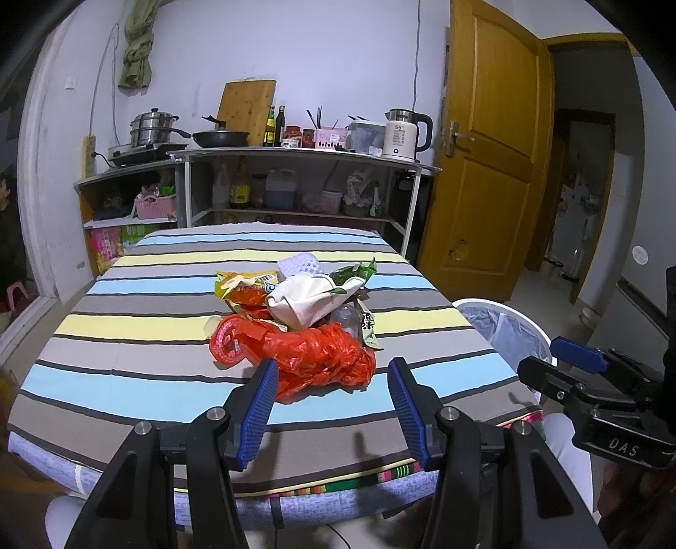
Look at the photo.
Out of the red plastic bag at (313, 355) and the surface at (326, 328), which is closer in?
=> The red plastic bag at (313, 355)
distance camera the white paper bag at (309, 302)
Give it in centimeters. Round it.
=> 23 centimeters
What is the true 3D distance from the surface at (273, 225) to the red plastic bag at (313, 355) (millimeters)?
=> 466 millimeters
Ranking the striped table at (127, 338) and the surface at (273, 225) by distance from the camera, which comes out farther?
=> The surface at (273, 225)
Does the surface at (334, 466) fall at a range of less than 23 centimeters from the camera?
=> Yep
